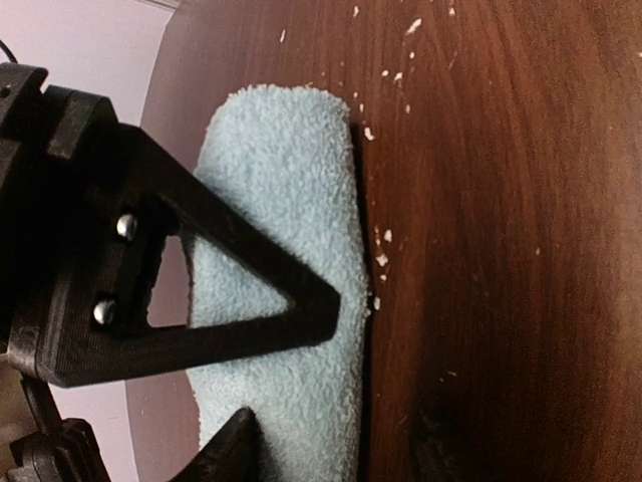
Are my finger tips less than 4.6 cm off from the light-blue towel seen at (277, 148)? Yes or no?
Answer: no
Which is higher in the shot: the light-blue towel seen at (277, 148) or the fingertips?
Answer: the light-blue towel seen at (277, 148)
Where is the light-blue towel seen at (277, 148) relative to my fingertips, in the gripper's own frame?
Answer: left 1.7 cm, up 7.5 cm, forward 3.7 cm
